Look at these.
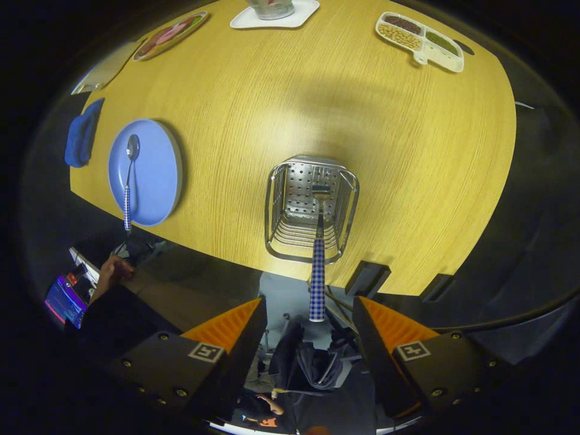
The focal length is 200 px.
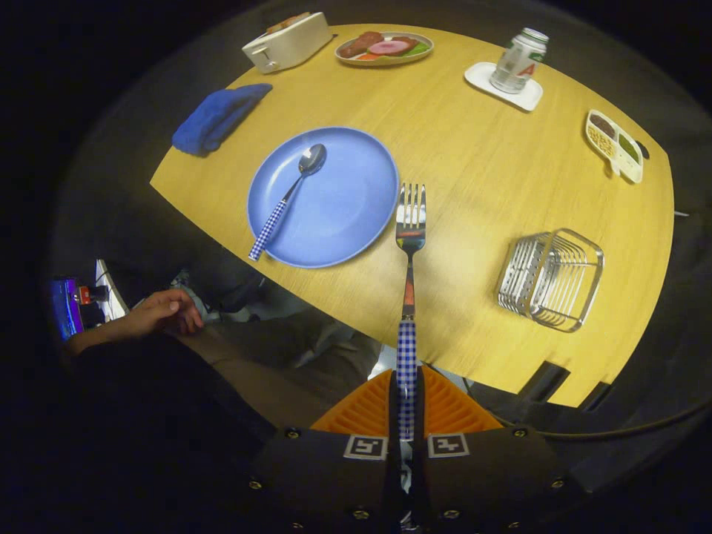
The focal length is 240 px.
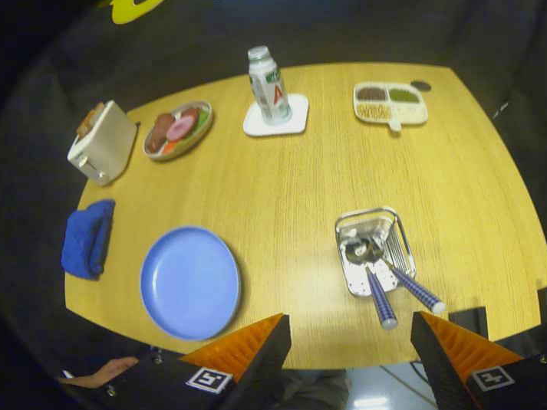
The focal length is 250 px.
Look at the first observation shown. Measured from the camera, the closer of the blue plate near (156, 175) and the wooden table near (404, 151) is the wooden table.
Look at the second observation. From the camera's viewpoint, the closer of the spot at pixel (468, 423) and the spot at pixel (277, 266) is the spot at pixel (468, 423).
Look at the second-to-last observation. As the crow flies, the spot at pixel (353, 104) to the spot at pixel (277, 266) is 0.307 metres.
